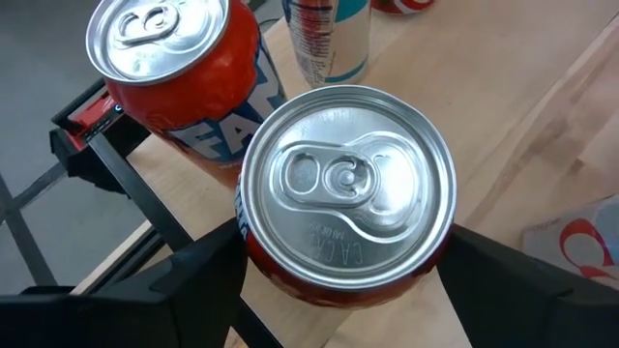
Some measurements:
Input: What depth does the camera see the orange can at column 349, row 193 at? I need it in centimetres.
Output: 8.5 cm
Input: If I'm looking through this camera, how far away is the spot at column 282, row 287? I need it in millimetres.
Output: 88 mm
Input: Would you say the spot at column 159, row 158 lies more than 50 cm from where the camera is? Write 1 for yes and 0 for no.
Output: 0
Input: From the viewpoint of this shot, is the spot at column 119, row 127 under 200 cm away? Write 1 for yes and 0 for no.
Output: 1
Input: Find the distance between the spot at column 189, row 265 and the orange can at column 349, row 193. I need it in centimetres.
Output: 4.3 cm
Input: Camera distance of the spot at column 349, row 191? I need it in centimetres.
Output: 8.5 cm
